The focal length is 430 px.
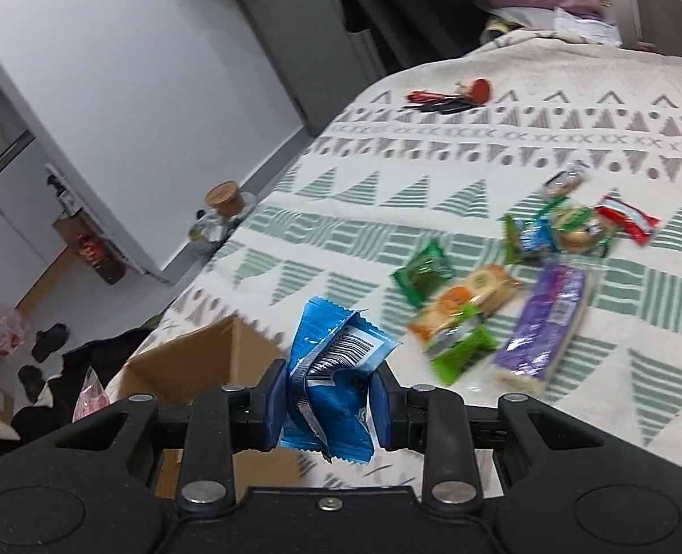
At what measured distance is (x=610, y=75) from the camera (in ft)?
1.64

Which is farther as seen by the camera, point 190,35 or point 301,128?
point 301,128

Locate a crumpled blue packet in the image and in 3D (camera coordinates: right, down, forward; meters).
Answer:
(336, 364), at (-0.001, 0.027, 0.128)

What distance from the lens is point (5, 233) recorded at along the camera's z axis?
6.263ft

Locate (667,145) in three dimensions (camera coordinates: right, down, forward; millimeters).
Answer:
(382, -149, 372)

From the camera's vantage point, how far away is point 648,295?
11.41 inches

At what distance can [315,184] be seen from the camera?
0.65 metres

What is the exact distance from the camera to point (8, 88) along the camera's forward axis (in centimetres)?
98.9

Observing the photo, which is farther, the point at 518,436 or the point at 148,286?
the point at 148,286

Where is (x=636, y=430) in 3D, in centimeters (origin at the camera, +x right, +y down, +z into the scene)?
(20.6, 10.8, 23.1)

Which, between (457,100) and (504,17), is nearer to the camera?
(457,100)

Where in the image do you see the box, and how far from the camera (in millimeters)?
(204,358), 394 millimeters

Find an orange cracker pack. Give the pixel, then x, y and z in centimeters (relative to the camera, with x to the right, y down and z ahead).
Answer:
[465,297], at (10.7, 1.8, 35.6)

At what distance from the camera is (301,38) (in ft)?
4.84

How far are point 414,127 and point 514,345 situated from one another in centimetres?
43.9

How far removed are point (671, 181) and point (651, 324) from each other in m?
0.18

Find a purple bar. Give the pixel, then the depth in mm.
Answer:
(547, 324), 298 mm

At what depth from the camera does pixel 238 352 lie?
331mm

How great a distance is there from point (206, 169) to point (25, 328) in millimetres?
1436

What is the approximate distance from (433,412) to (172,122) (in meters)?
1.58

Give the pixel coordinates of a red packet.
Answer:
[627, 219]

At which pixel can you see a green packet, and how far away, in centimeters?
(424, 272), 39.9 centimeters

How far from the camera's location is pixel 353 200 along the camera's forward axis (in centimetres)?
57.8
